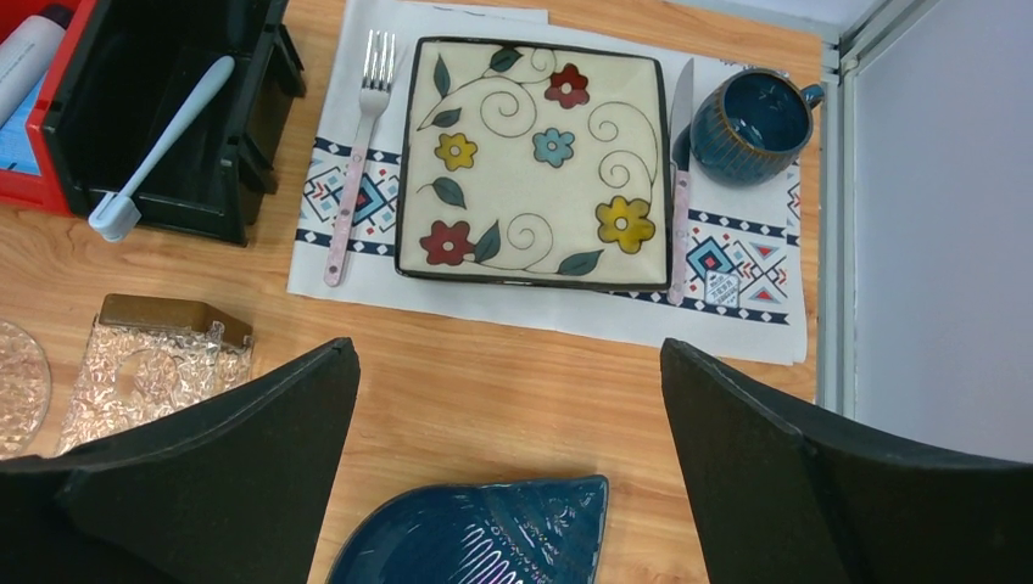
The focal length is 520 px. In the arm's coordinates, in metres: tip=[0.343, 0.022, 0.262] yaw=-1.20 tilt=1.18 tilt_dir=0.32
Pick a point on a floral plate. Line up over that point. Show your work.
Floral plate: at (536, 195)
Spot straight below the gripper: (469, 411)
Offset right in the picture ≈ 0.050 m
Offset up in the picture ≈ 0.168 m
Picture right, in the arm's axes = (cos(yaw), sin(yaw)) = (cos(-1.20), sin(-1.20)) = (0.362, -0.932)
Picture up, in the arm's axes = (-sin(yaw), cos(yaw)) = (0.932, 0.362)
Move = offset right × picture right + offset up × picture up = 0.050 × (0.362, -0.932) + 0.168 × (0.932, 0.362) = (0.175, 0.014) m
New position = tip + move = (0.343, 0.022) + (0.175, 0.014) = (0.518, 0.036) m
Distance to move = √(0.175² + 0.014²) = 0.176 m
Lined up before moving (within 0.02 m)? 0.176 ≥ 0.02, so no
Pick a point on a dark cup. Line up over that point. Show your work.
Dark cup: at (754, 122)
Spot straight below the gripper: (469, 411)
Offset right in the picture ≈ 0.227 m
Offset up in the picture ≈ 0.227 m
Picture right, in the arm's axes = (cos(yaw), sin(yaw)) = (cos(-1.20), sin(-1.20)) = (0.362, -0.932)
Picture up, in the arm's axes = (-sin(yaw), cos(yaw)) = (0.932, 0.362)
Move = offset right × picture right + offset up × picture up = 0.227 × (0.362, -0.932) + 0.227 × (0.932, 0.362) = (0.294, -0.129) m
New position = tip + move = (0.343, 0.022) + (0.294, -0.129) = (0.637, -0.107) m
Distance to move = √(0.294² + (-0.129)²) = 0.321 m
Lined up before moving (within 0.02 m)? 0.321 ≥ 0.02, so no
